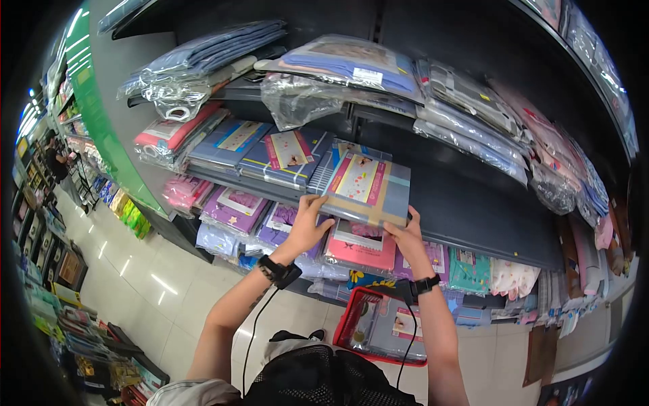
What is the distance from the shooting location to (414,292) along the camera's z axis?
44.0cm

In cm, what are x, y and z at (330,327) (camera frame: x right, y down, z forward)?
(1.6, 94.0, 139.2)

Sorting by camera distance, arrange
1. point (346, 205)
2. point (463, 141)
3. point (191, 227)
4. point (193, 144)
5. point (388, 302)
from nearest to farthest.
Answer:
point (463, 141) < point (346, 205) < point (193, 144) < point (388, 302) < point (191, 227)

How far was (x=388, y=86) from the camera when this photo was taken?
0.956 ft

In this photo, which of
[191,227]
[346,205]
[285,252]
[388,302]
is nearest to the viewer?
[285,252]

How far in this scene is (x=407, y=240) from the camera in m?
0.469

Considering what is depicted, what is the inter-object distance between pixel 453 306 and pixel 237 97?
1344mm

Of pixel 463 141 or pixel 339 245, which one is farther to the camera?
pixel 339 245

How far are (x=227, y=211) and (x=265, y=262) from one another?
557 millimetres

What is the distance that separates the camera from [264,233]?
84.7cm

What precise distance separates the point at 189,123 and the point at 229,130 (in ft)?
0.599

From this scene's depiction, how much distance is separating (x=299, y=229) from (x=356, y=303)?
2.573 ft

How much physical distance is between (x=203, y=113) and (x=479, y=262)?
1466 millimetres

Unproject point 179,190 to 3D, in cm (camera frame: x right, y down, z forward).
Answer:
(-76.6, -7.0, 87.1)

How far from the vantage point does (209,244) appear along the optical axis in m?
1.183

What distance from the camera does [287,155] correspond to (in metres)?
0.659

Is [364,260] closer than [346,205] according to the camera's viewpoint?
No

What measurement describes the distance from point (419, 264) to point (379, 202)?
0.670 ft

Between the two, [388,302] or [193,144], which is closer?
[193,144]

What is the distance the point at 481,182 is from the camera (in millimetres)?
678

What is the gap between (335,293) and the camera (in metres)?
1.362

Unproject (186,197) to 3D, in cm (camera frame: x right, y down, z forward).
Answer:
(-70.3, -3.2, 85.4)

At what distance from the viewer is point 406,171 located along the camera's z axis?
0.666 meters
